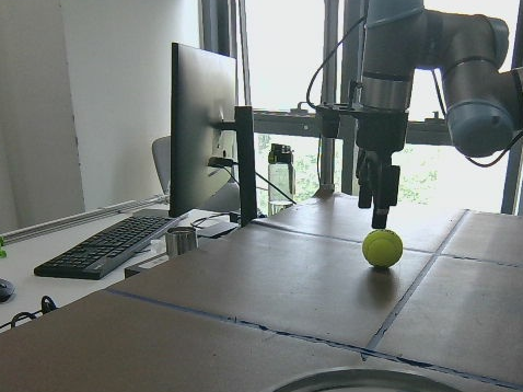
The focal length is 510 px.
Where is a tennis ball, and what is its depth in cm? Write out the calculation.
Location: (384, 246)
Opposite edges: (362, 249), (403, 249)
Size in the image = 403 - 362 = 41 px
Real size ≈ 6.6 cm
Distance from the camera = focal length × real size / size in the image = 510 × 6.6 / 41 = 82.1 cm
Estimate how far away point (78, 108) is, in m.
2.120
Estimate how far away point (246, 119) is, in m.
1.164
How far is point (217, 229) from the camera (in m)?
1.312
